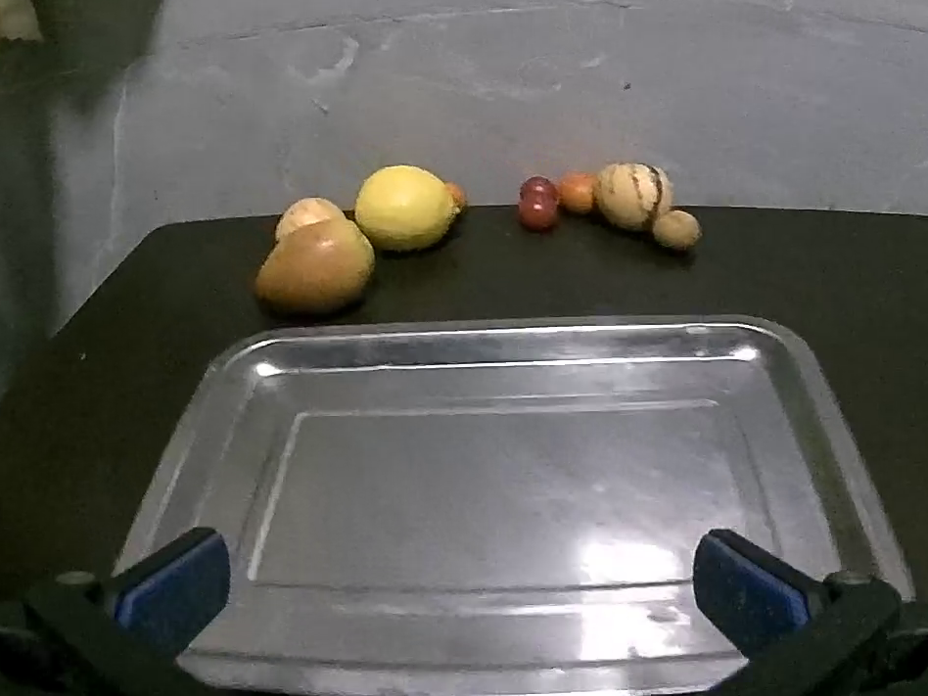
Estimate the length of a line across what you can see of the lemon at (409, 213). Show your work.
Real size ~ 6.1 cm
Endpoints: (362, 185), (446, 235)
Apparent size = sqrt((446 - 362)**2 + (235 - 185)**2) = 98 px
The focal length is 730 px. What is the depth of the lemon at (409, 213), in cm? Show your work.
Depth = focal length * real size / apparent size = 730 * 6.1 / 98 = 45.4 cm
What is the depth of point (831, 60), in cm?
40.9
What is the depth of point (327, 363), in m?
0.369
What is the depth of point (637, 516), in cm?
27.5
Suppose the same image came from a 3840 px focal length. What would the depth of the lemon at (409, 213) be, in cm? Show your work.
Depth = focal length * real size / apparent size = 3840 * 6.1 / 98 = 239.0 cm
